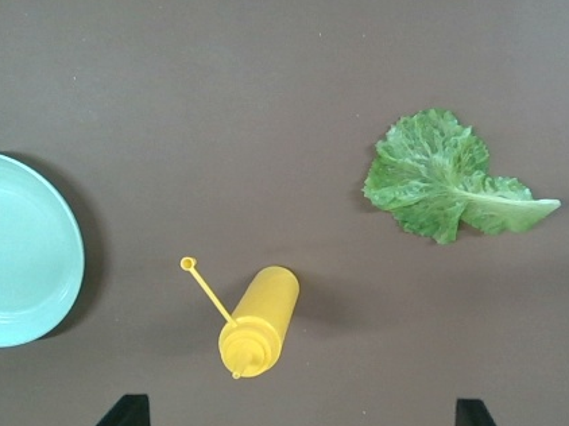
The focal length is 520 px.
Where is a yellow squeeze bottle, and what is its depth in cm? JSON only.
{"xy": [255, 329], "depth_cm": 38.5}
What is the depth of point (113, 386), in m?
0.559
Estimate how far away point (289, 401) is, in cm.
55.6
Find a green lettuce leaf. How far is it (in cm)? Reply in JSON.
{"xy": [429, 178], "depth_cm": 48.6}
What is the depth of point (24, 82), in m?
0.498
